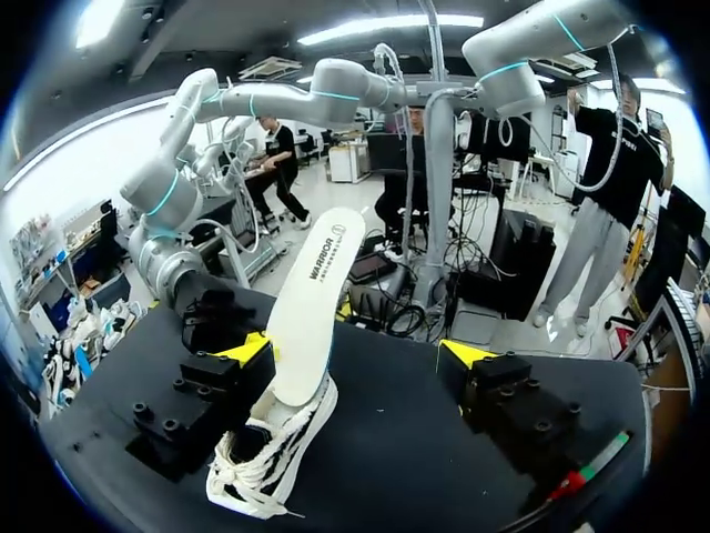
the spot at <311, 200> depth value	11.2 ft
viewer distance to the spot at <418, 251>	4.3 ft
less depth (the spot at <221, 268> vs the spot at <434, 443>)	the spot at <434, 443>
the spot at <326, 297> depth estimate	0.8 ft
